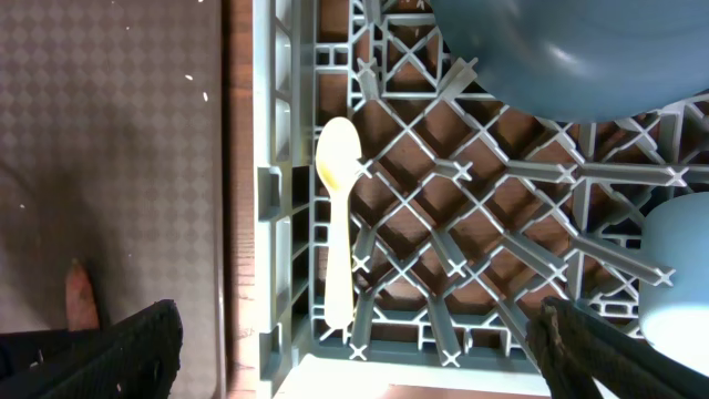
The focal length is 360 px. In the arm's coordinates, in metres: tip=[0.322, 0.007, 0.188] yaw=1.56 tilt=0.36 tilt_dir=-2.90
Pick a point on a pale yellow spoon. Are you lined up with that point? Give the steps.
Pale yellow spoon: at (337, 222)
Spot straight below the gripper: (374, 227)
Gap right in the picture ≈ -0.027 m
Gap up in the picture ≈ 0.004 m
Picture right, in the arm's axes = (cos(yaw), sin(yaw)) = (cos(1.56), sin(1.56)) = (0.011, 1.000)
Picture up, in the arm's axes = (-sin(yaw), cos(yaw)) = (-1.000, 0.011)
Move = gap right · picture right + gap up · picture up = -0.027 · (0.011, 1.000) + 0.004 · (-1.000, 0.011) = (-0.004, -0.027) m
Goal = tip + move = (0.322, 0.007) + (-0.004, -0.027) = (0.318, -0.020) m
Length of the move = √((-0.004)² + (-0.027)²) = 0.027 m
Lined up (within 0.02 m)? 0.027 ≥ 0.02, so no
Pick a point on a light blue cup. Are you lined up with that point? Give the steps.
Light blue cup: at (681, 266)
Spot straight below the gripper: (374, 227)
Gap right in the picture ≈ 0.165 m
Gap up in the picture ≈ -0.008 m
Picture right, in the arm's axes = (cos(yaw), sin(yaw)) = (cos(1.56), sin(1.56)) = (0.011, 1.000)
Picture up, in the arm's axes = (-sin(yaw), cos(yaw)) = (-1.000, 0.011)
Move = gap right · picture right + gap up · picture up = 0.165 · (0.011, 1.000) + (-0.008) · (-1.000, 0.011) = (0.010, 0.165) m
Goal = tip + move = (0.322, 0.007) + (0.010, 0.165) = (0.332, 0.172) m
Length of the move = √(0.010² + 0.165²) = 0.165 m
Lined up (within 0.02 m)? 0.165 ≥ 0.02, so no
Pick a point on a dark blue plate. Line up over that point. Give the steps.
Dark blue plate: at (554, 55)
Spot straight below the gripper: (374, 227)
Gap right in the picture ≈ 0.091 m
Gap up in the picture ≈ 0.098 m
Picture right, in the arm's axes = (cos(yaw), sin(yaw)) = (cos(1.56), sin(1.56)) = (0.011, 1.000)
Picture up, in the arm's axes = (-sin(yaw), cos(yaw)) = (-1.000, 0.011)
Move = gap right · picture right + gap up · picture up = 0.091 · (0.011, 1.000) + 0.098 · (-1.000, 0.011) = (-0.097, 0.092) m
Goal = tip + move = (0.322, 0.007) + (-0.097, 0.092) = (0.225, 0.099) m
Length of the move = √((-0.097)² + 0.092²) = 0.134 m
Lined up before moving (within 0.02 m)? 0.134 ≥ 0.02, so no
